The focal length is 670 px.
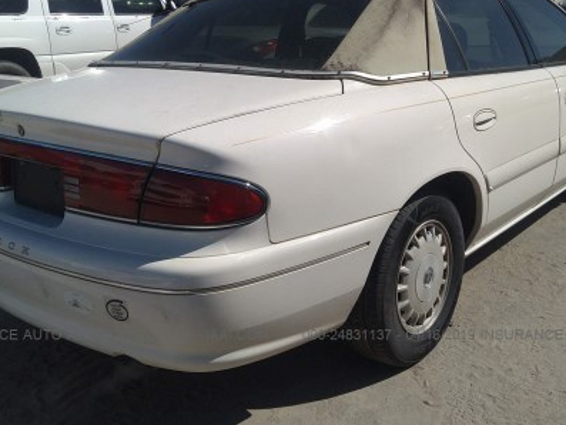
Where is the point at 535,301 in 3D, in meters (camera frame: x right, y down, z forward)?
(1.30, 0.45, 3.45)

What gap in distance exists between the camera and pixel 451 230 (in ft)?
9.60

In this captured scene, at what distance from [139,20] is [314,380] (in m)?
7.34

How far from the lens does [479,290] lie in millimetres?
3593

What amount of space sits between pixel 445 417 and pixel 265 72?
1.52 metres

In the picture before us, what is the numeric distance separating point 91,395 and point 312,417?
35.2 inches

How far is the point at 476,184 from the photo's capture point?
9.86ft

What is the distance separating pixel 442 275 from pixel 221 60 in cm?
137

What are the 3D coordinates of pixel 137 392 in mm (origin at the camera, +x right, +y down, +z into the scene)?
(-589, 727, 2776)

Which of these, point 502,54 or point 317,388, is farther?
point 502,54

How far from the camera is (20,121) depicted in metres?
2.45

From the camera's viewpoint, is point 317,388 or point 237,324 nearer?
point 237,324

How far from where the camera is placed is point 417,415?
8.57 ft

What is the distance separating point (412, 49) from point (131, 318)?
1.62 metres

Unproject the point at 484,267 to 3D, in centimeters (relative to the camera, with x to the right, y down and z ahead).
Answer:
(116, 31, 386)

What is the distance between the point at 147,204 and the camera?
211 centimetres

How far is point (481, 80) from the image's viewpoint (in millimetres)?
3091

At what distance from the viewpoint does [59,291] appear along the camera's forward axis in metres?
2.29

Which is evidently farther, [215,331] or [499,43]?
[499,43]

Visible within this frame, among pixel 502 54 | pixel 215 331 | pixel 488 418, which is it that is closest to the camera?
pixel 215 331

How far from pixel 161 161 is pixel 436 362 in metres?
1.59

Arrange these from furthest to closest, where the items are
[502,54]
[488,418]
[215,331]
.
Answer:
[502,54] > [488,418] > [215,331]

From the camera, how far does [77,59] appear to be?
8.26 metres
